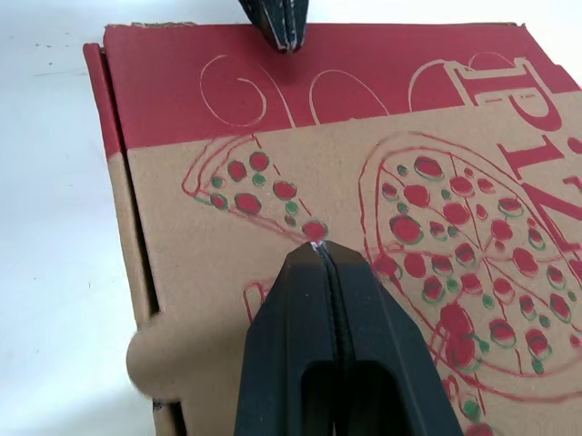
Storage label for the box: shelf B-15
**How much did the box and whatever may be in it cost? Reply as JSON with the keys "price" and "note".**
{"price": null, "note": "The photo can't show what it cost."}

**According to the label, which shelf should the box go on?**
The box should go on shelf B-15.

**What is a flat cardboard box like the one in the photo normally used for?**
It is normally used for carrying and delivering a pizza.

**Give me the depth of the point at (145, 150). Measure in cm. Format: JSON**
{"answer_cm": 10.7}

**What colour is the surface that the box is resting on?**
White

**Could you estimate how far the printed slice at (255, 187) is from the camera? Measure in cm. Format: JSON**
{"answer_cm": 11.1}

